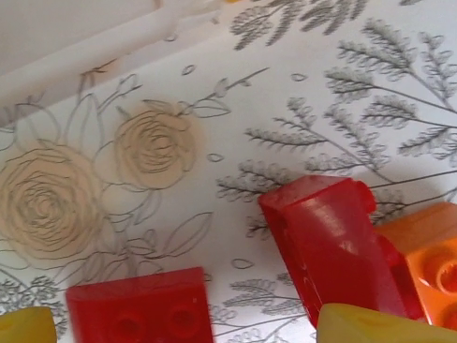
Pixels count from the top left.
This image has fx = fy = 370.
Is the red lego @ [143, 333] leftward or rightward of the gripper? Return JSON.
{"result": "left"}
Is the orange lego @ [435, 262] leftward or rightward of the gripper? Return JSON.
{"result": "right"}
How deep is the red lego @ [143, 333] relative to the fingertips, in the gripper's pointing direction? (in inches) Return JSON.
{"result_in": 0.3}
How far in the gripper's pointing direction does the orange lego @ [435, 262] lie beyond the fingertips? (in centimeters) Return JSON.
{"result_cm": 1.1}
